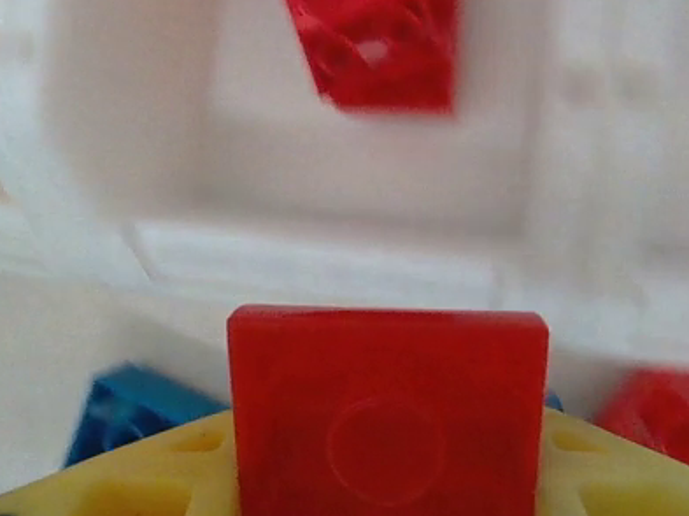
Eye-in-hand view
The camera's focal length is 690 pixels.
Of the clamped red lego at (388,434) and the tray at (346,255), the one with the larger depth is the tray.
Of point (369,257) and point (565,237), the one with the larger depth is point (369,257).
Of point (537,374) and point (507,28), the one with the larger depth is point (507,28).
Of point (358,222) and point (135,218), the one with the larger depth is point (358,222).
The depth of point (444,488) is 70 mm.
The clamped red lego at (388,434) and the tray at (346,255) are 96 mm apart.
